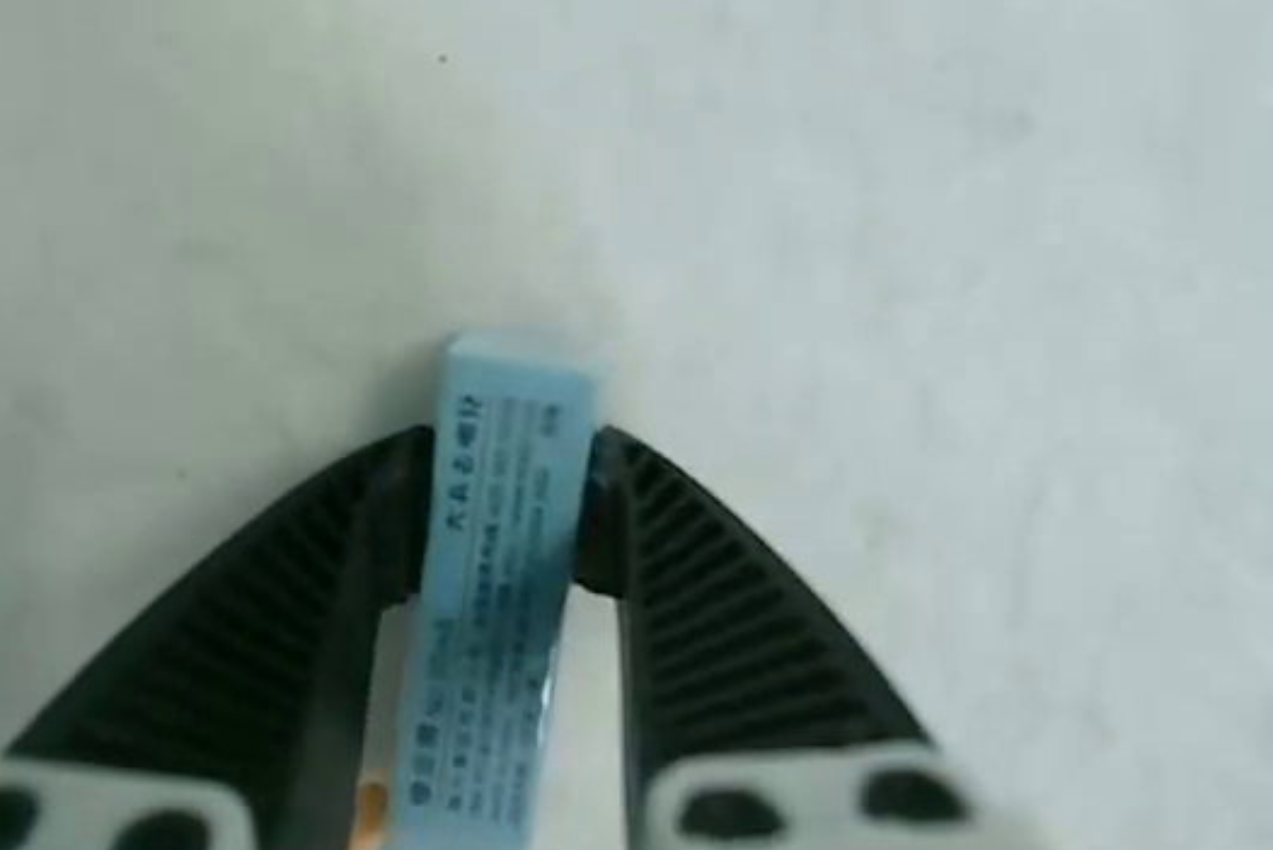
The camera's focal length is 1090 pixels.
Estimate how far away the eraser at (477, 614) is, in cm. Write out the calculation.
Real size ≈ 1.6 cm
Edge pixels: (419, 607), (560, 626)
Apparent size = sqrt((560 - 419)^2 + (626 - 607)^2) = 142 px
Depth = focal length * real size / apparent size = 1090 * 1.6 / 142 = 12.3 cm
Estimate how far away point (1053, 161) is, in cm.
14.7
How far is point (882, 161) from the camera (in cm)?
14.6
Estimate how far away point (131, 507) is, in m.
0.15
